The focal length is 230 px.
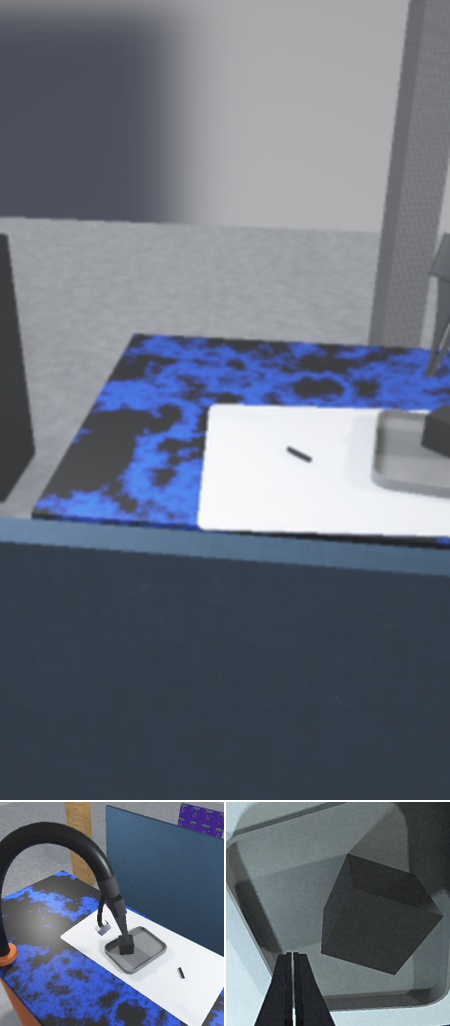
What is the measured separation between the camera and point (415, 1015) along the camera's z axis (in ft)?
0.87

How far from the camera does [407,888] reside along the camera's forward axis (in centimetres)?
14.1

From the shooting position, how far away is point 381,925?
130 mm

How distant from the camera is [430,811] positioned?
145 millimetres

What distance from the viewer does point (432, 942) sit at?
0.664ft

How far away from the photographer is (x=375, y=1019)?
0.891ft

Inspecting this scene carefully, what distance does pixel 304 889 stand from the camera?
0.560ft

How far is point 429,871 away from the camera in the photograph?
16.6cm

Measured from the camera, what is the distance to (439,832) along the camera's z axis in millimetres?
152
